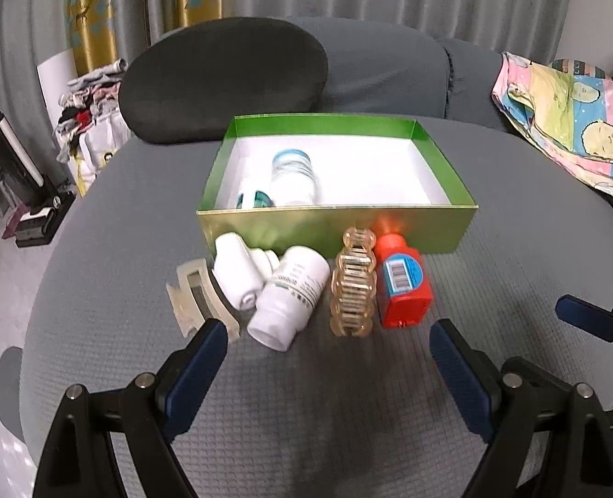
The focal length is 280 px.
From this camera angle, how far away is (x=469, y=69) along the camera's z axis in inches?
20.41

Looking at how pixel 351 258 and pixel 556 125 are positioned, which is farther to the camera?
pixel 556 125

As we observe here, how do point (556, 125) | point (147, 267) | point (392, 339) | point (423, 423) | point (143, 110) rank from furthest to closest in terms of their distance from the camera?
1. point (556, 125)
2. point (143, 110)
3. point (147, 267)
4. point (392, 339)
5. point (423, 423)

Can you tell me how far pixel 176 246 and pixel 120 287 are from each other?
81mm

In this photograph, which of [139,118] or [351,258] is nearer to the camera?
[351,258]

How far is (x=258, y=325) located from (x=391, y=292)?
4.07 inches

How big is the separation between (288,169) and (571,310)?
0.970ft

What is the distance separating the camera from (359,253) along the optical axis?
242 millimetres

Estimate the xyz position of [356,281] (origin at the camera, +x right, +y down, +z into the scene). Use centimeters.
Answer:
(4.1, 2.7, 23.0)

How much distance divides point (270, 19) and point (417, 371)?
0.645 metres

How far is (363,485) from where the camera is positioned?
146 mm

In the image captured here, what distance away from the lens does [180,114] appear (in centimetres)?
40.4

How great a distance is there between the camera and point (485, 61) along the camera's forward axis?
1.671 ft

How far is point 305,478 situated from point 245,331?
0.430 feet

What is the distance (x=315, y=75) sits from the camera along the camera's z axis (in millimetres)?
398

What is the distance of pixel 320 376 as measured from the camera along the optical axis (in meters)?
0.207

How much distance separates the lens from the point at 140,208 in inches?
13.15

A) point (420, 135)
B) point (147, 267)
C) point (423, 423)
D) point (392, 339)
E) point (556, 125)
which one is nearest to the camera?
point (423, 423)

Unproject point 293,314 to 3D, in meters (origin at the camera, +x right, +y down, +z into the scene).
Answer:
(-0.010, 0.050, 0.211)

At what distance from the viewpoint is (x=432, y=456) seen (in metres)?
0.155

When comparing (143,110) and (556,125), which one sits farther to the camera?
(556,125)

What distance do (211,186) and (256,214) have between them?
0.072 meters

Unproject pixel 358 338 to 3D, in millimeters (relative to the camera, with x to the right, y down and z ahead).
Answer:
(43, 77, 229)
